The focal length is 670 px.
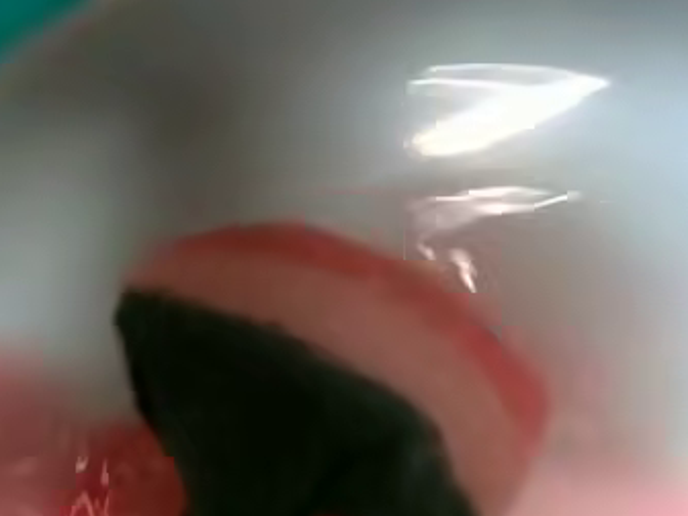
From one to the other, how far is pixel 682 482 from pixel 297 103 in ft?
0.268

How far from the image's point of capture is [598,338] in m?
0.105

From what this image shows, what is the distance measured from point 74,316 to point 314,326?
0.123ft

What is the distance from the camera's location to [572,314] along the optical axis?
10.4 centimetres

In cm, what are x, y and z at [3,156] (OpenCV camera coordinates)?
(-5.1, -1.5, 9.4)

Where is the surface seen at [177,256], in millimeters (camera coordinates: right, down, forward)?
(-26, 0, 100)

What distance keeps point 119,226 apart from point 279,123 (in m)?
0.029

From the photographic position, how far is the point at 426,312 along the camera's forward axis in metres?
0.103

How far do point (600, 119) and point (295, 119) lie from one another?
0.143ft

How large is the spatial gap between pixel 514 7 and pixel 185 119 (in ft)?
0.162

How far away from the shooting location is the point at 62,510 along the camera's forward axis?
3.99 inches

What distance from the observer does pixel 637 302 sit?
10.5 centimetres

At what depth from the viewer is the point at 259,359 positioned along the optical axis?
9.9cm

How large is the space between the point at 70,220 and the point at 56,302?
0.013m

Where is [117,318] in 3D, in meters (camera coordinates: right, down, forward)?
(-0.035, 0.009, 0.100)

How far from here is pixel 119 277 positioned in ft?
0.326

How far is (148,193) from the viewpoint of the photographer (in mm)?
99

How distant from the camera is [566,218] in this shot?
0.103m
